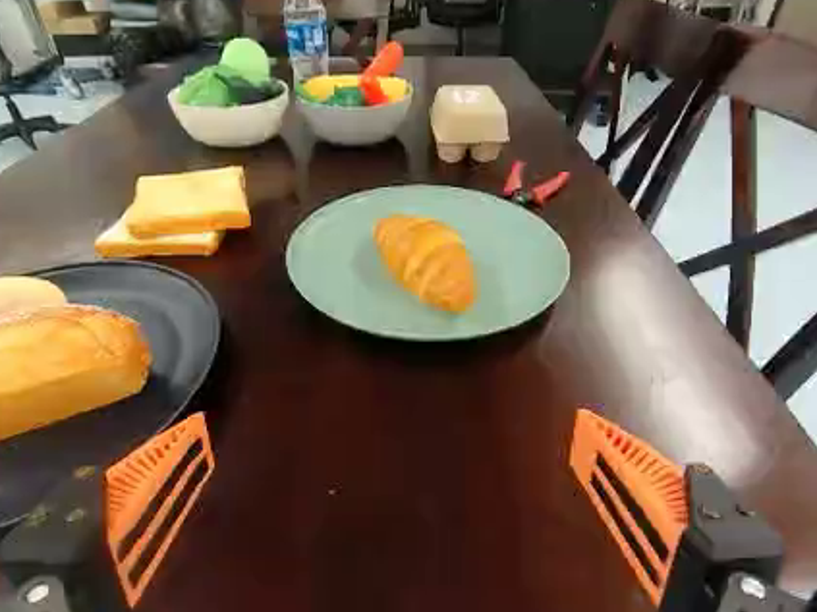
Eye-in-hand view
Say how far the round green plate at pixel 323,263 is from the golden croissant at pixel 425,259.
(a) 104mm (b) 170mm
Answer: a
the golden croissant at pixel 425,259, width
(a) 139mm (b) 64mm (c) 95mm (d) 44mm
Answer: b
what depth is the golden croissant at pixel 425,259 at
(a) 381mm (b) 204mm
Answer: a
